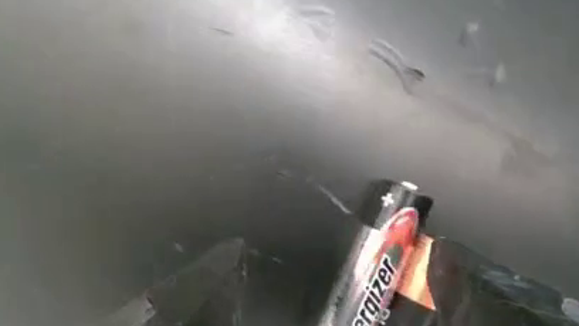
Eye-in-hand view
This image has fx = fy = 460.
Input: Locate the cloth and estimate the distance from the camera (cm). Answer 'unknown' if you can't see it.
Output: unknown
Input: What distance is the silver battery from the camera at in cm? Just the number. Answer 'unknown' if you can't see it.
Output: 11.6
